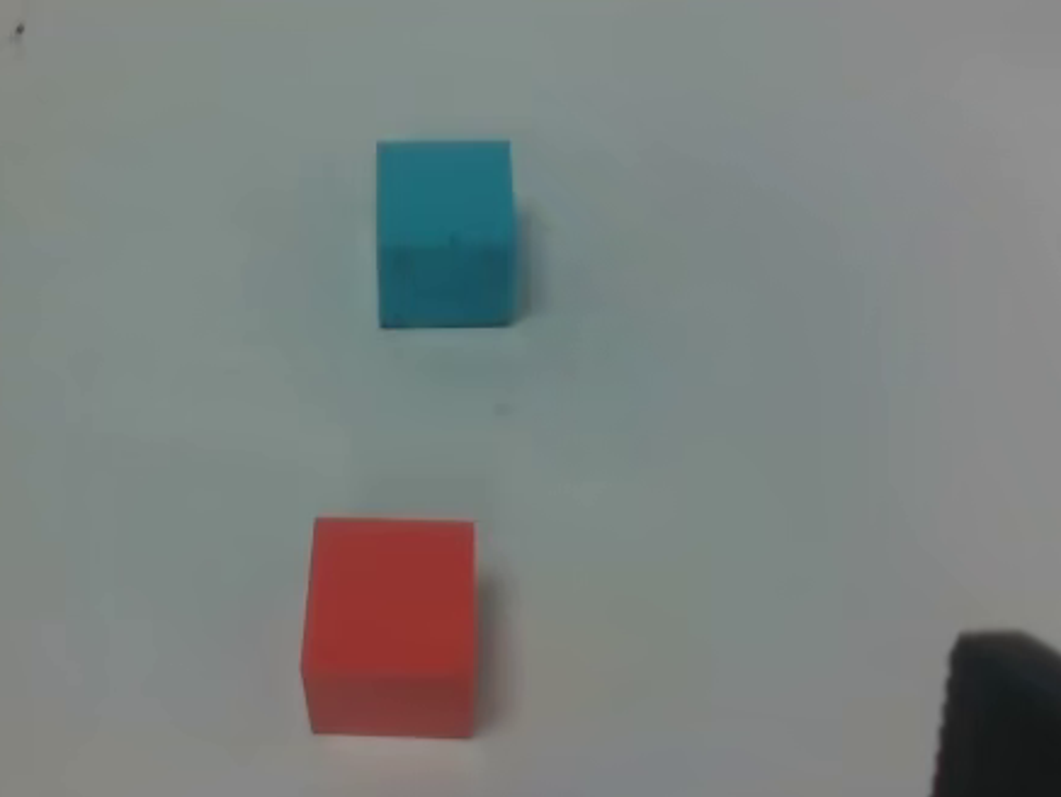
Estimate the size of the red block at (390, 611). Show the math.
Physical size ≈ 4.9 cm
Endpoints: (386, 735), (394, 522)
Size in pixels = sqrt((394 - 386)^2 + (735 - 522)^2) = 213 px
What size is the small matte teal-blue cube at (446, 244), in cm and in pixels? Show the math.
Physical size ≈ 5.2 cm
Endpoints: (446, 142), (446, 326)
Size in pixels = 326 - 142 = 184 px
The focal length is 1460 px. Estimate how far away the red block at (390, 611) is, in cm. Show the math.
Depth = focal length * physical size / size in pixels = 1460 * 4.9 / 213 = 33.6 cm
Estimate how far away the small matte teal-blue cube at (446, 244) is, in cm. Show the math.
Depth = focal length * physical size / size in pixels = 1460 * 5.2 / 184 = 41.3 cm
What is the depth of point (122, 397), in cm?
40.6
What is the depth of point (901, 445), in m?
0.39
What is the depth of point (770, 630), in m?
0.36
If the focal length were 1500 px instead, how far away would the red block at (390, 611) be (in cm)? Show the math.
Depth = focal length * physical size / size in pixels = 1500 * 4.9 / 213 = 34.5 cm
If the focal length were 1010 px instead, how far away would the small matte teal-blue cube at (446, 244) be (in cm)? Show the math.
Depth = focal length * physical size / size in pixels = 1010 * 5.2 / 184 = 28.5 cm
